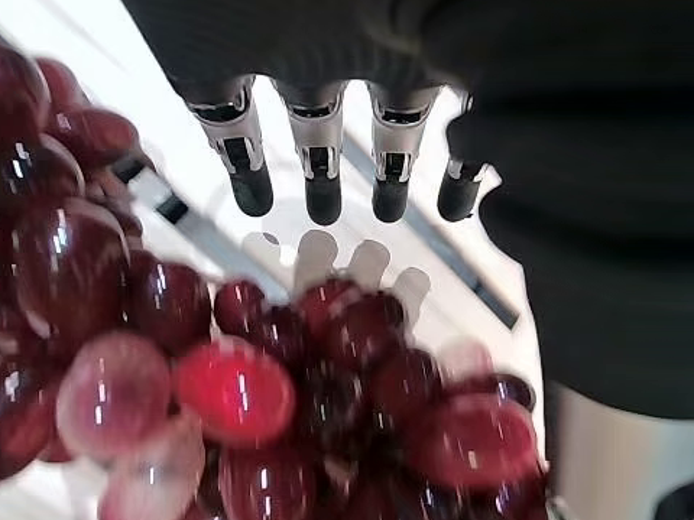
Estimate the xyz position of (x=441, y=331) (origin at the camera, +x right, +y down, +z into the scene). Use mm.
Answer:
(42, 32, 196)

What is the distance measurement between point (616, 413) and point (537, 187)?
0.033 meters

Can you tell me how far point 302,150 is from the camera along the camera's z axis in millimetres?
142

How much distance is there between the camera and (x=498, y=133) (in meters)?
0.058

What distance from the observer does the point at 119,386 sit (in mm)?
83

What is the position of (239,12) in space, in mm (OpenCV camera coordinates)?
(-16, -36, 73)

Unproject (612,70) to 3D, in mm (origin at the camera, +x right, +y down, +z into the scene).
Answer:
(26, -18, 47)

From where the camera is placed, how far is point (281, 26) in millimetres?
74

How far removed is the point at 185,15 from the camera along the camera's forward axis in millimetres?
74

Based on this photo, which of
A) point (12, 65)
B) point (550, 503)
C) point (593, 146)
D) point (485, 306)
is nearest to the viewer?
point (593, 146)

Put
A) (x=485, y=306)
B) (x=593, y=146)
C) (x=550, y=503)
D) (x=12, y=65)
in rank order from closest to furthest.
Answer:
1. (x=593, y=146)
2. (x=550, y=503)
3. (x=12, y=65)
4. (x=485, y=306)

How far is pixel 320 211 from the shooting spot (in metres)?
0.157

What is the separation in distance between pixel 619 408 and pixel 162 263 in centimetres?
9.2

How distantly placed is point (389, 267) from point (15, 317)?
0.428ft

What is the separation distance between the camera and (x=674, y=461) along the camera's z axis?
0.059m

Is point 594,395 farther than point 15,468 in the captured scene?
No

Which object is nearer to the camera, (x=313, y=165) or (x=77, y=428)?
(x=77, y=428)

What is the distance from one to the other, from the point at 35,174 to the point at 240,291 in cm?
4.8

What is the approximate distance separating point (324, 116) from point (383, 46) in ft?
0.182

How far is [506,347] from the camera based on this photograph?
20.6 centimetres

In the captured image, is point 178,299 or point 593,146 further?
point 178,299

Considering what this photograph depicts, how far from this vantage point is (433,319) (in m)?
0.195

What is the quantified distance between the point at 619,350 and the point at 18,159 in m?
0.117
